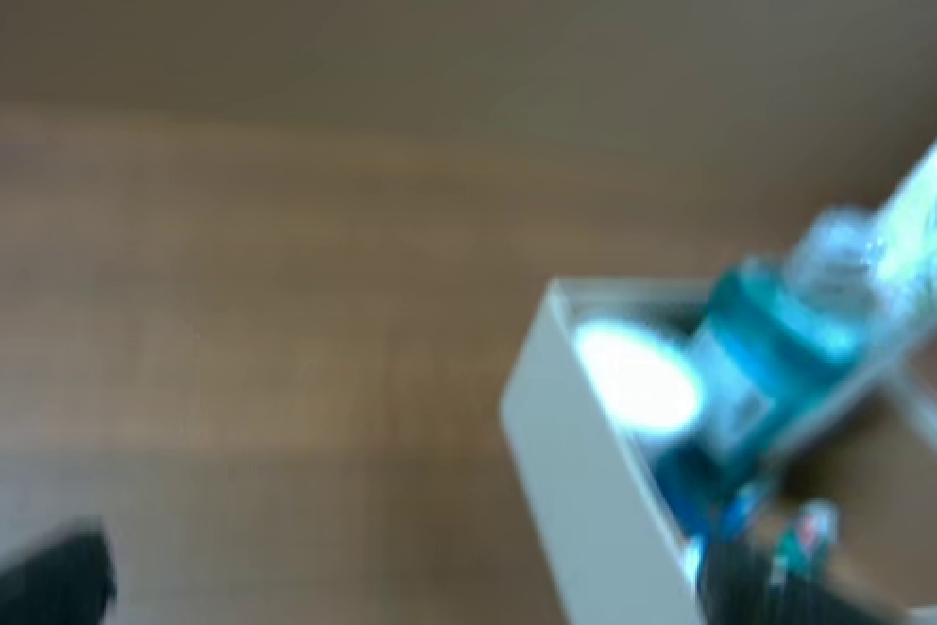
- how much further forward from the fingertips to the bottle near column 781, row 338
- 0.198 m
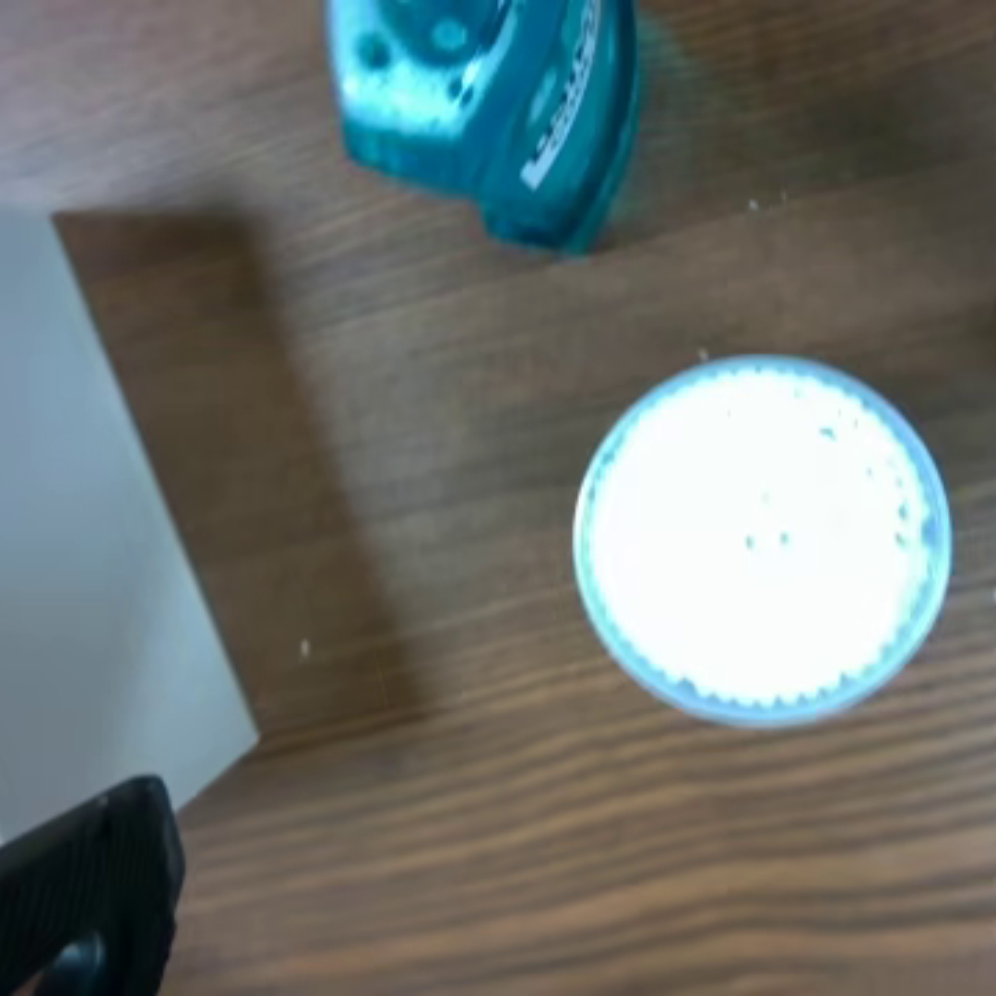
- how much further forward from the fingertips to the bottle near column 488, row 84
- 0.078 m
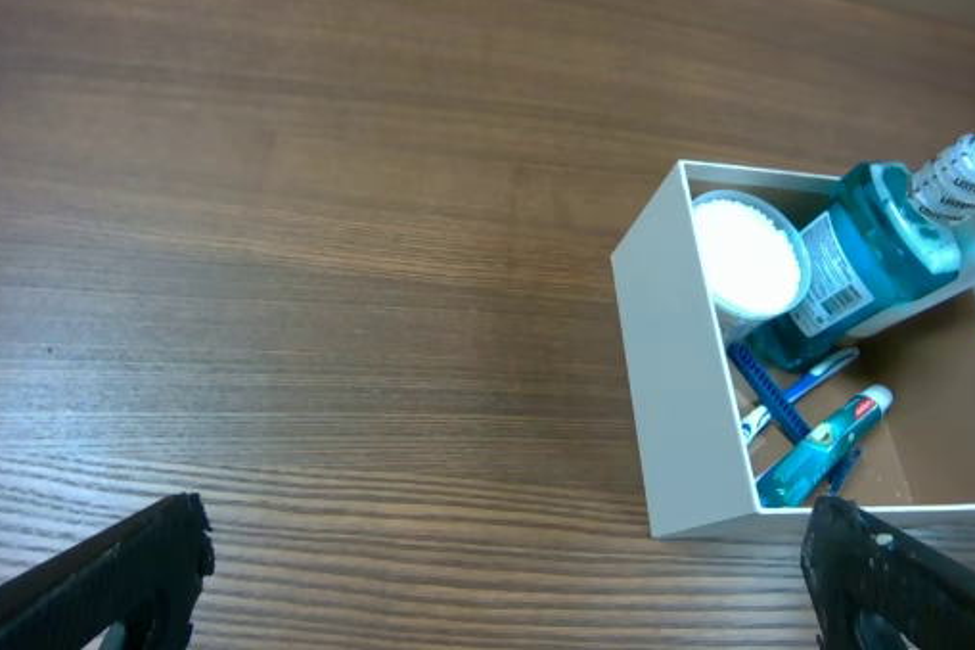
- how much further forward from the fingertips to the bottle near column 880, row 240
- 0.231 m
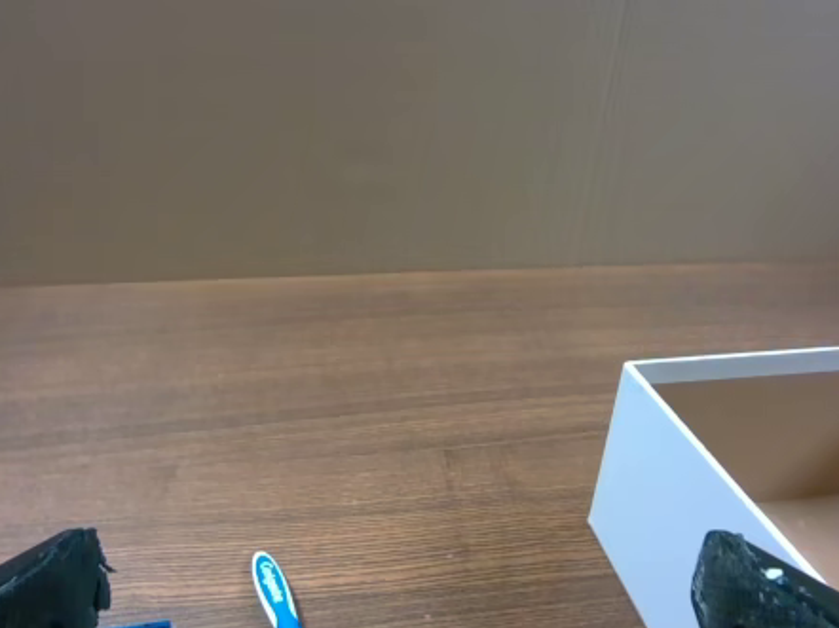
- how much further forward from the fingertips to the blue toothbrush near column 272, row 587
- 0.134 m
